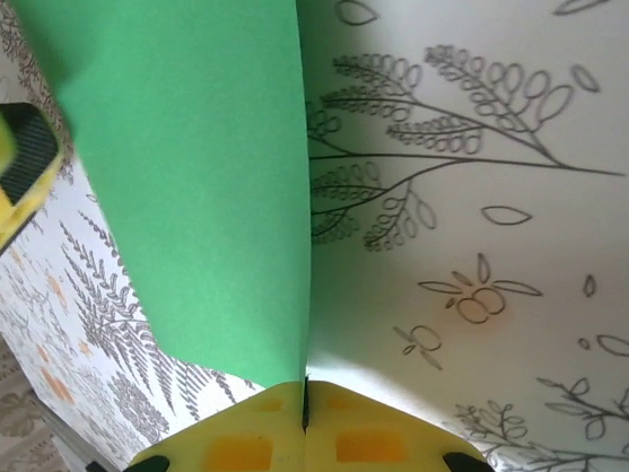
Q1. Does the surface at column 176, row 110 appear deeper in the image than the surface at column 178, row 416?
[a] Yes
[b] No
A1. b

Q2. Q: distance between the paper @ column 182, row 167 and the surface at column 178, row 416?
[a] 11.1 inches
[b] 5.6 inches
[c] 22.0 inches
[d] 43.7 inches
A2. b

Q3. Along the viewing direction, how far away is the paper @ column 182, row 167?
[a] 4.1 inches
[b] 2.4 inches
A3. a

Q4. Of the surface at column 26, row 40 and the surface at column 70, row 303, is the latter farther from the camera?
[a] No
[b] Yes
A4. b

Q5. I'd like to know the distance between the surface at column 94, row 107 and the surface at column 291, row 44.
[a] 2.0 inches
[b] 1.0 inches
[c] 2.9 inches
[d] 1.4 inches
A5. c

